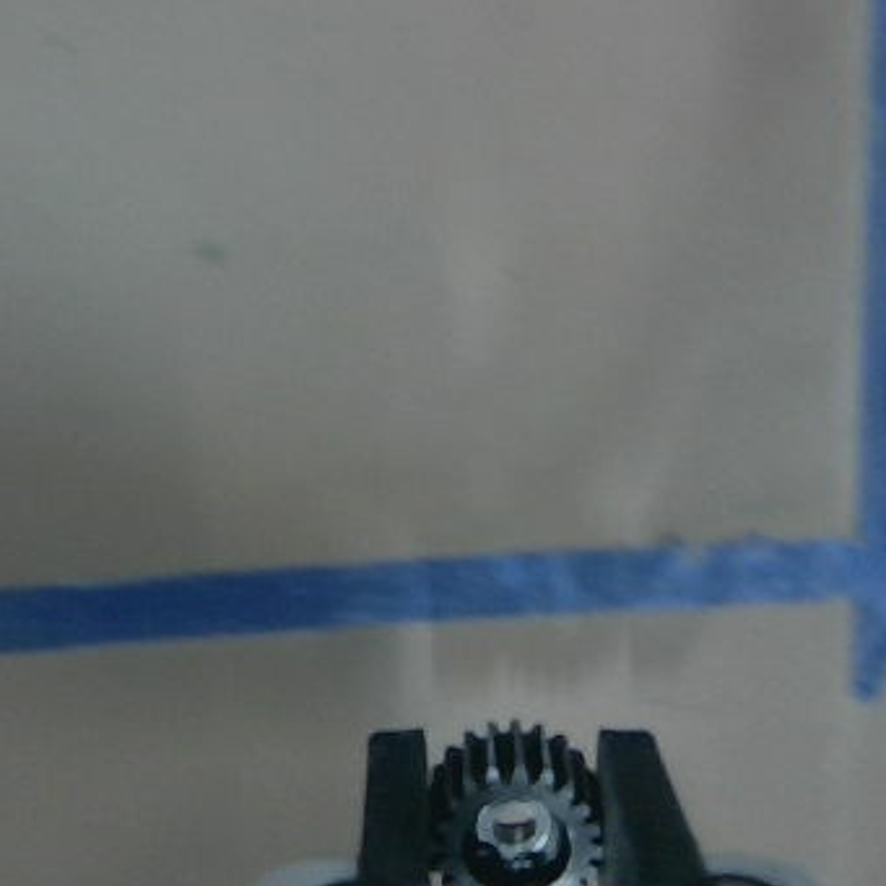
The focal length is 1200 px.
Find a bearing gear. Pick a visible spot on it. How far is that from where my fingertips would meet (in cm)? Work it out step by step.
Where the fingertips would meet: pixel (511, 805), depth ≈ 16.0 cm
Bearing gear: pixel (518, 804), depth ≈ 13.7 cm
Ahead = object depth − fingertip depth = 13.7 − 16.0 = -2.3 cm
Right of the fingertips ≈ -0.1 cm
Down from the fingertips ≈ -0.8 cm
Distance = √(ahead² + right² + down²) = √((-2.3)² + (-0.1)² + (-0.8)²) = 2.4 cm
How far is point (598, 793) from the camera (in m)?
0.144
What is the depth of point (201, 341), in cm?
16.6
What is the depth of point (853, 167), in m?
0.164
